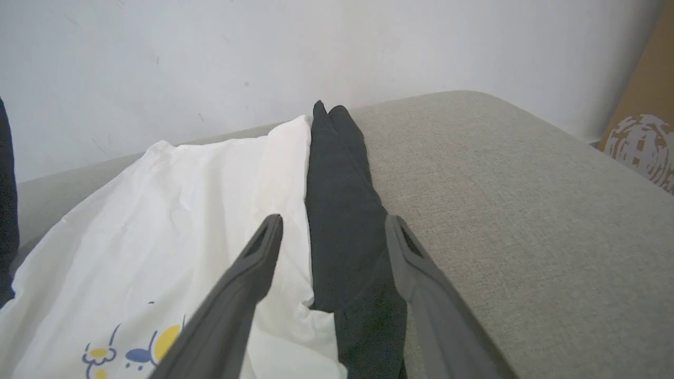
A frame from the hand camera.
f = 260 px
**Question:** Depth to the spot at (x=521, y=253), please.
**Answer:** 17.5 cm

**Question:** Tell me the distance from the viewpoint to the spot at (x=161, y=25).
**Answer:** 46.5 cm

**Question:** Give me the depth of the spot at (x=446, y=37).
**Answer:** 52.6 cm

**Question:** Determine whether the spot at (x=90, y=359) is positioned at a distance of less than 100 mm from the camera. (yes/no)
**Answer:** no

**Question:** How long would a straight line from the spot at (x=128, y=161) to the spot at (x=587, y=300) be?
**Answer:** 55.9 cm

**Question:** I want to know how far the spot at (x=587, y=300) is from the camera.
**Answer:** 14.8 cm

